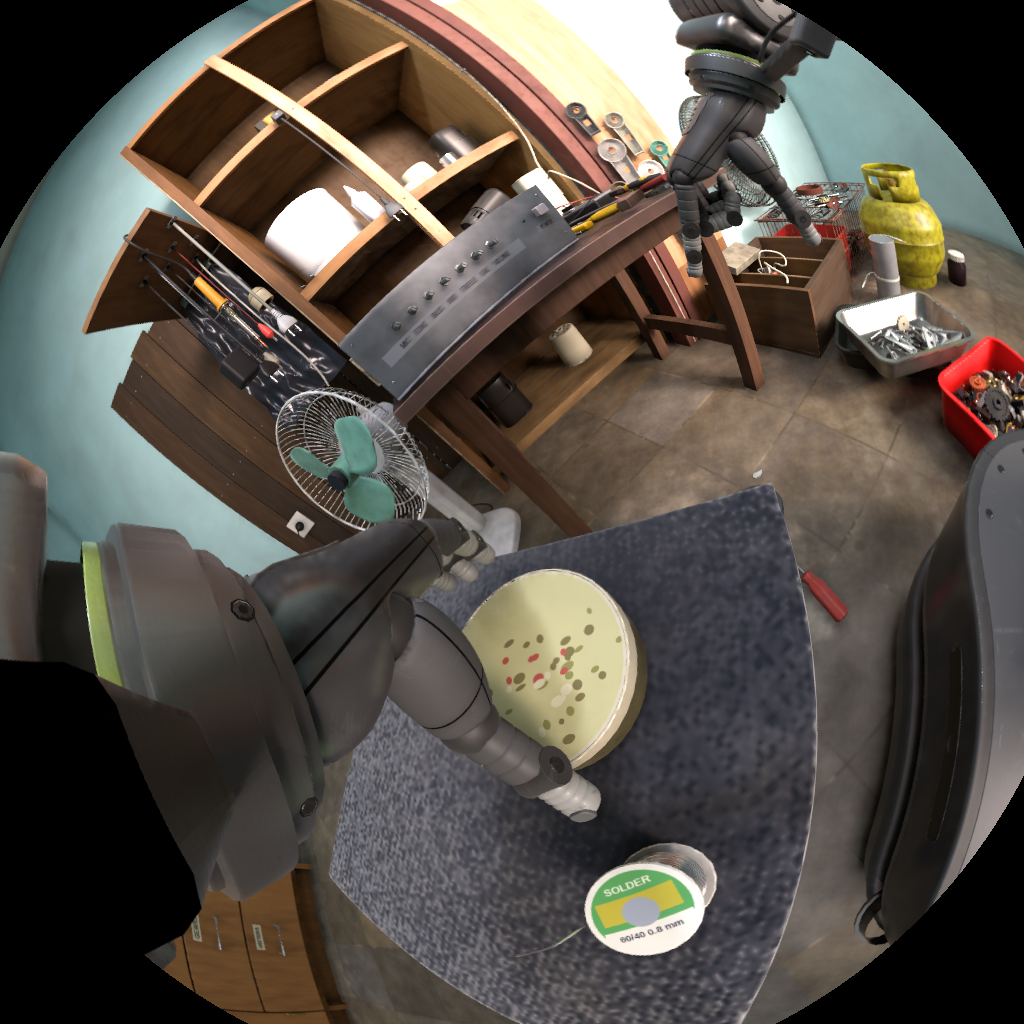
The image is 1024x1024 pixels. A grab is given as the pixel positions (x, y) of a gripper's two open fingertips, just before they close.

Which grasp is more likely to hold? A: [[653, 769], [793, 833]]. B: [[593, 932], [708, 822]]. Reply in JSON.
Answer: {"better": "B", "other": "misses"}

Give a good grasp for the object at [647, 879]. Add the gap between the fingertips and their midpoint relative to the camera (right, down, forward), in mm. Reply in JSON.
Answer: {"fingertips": [[597, 851], [727, 921]], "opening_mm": 63, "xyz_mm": [54, 136, 62]}

